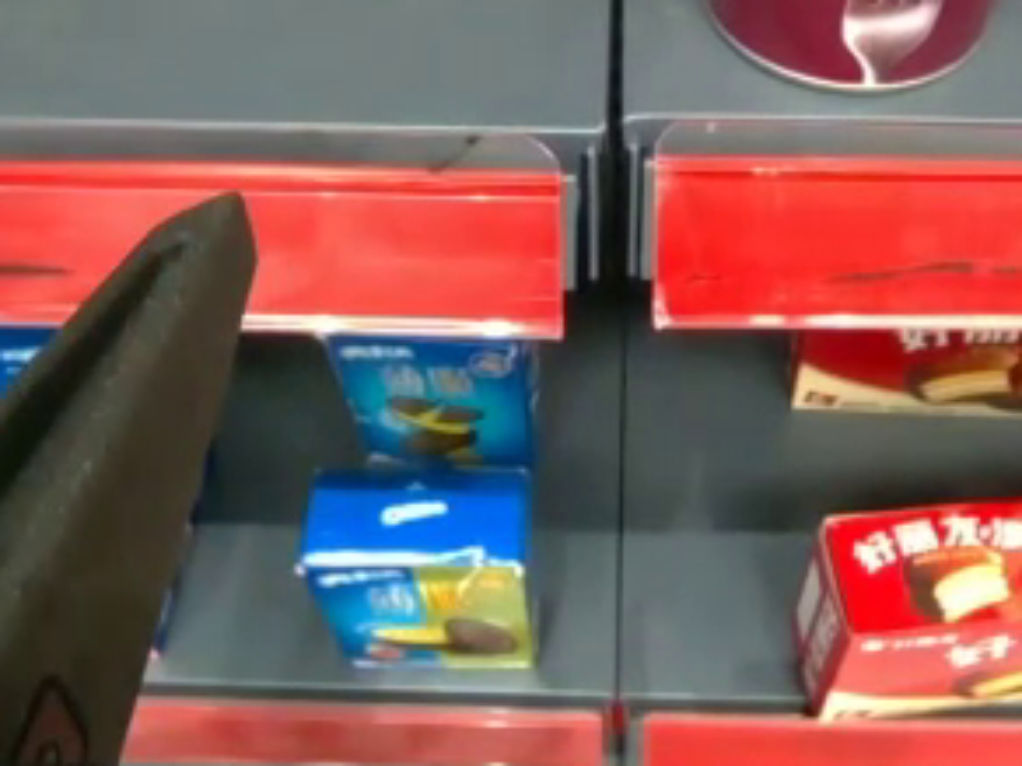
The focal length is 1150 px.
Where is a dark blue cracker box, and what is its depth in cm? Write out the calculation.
Pixel: (439, 393)
Edge pixels: (346, 399), (532, 404)
Size in the image = √((532 - 346)² + (404 - 399)²) = 186 px
Actual size ≈ 9.7 cm
Distance = focal length × actual size / size in the image = 1150 × 9.7 / 186 = 60.0 cm
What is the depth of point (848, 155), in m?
0.254
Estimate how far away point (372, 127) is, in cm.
25.9
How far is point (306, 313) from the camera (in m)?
0.261
